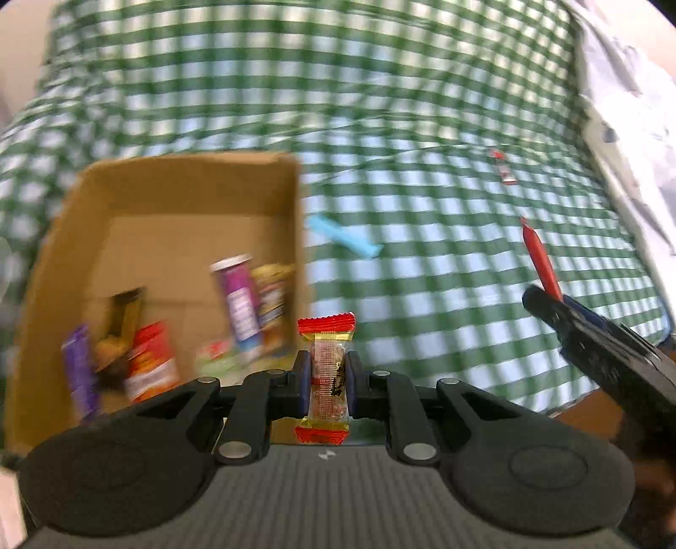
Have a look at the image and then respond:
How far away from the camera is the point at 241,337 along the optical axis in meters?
0.313

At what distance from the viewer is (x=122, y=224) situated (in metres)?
0.368

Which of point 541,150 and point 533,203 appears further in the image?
point 541,150

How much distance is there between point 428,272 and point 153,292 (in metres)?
0.363

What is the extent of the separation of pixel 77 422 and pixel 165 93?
1.885 ft

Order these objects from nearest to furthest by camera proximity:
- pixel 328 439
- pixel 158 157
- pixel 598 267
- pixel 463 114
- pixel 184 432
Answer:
1. pixel 184 432
2. pixel 328 439
3. pixel 158 157
4. pixel 598 267
5. pixel 463 114

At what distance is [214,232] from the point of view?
0.385m

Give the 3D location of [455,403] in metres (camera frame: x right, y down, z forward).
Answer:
(0.036, 0.034, 0.079)

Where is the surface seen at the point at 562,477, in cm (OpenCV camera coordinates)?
(4.6, 3.9, 4.0)

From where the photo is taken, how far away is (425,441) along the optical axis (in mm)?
62

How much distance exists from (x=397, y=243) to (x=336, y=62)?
0.376 metres

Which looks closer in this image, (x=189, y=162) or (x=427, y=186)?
(x=189, y=162)

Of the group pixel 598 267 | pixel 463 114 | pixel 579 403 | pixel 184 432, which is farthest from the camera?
pixel 463 114

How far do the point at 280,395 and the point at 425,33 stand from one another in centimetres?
68.4

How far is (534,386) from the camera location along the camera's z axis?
353 mm

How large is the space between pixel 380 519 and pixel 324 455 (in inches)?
0.82

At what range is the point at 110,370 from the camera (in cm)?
26.0

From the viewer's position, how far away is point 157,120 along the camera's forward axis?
0.493 meters

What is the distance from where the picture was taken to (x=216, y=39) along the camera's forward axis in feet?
1.384

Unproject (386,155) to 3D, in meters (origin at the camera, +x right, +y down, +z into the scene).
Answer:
(0.105, -0.232, 0.535)

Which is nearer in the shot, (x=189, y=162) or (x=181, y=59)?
(x=189, y=162)

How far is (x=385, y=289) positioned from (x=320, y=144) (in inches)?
11.68

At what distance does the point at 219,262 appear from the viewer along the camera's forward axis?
0.358 metres
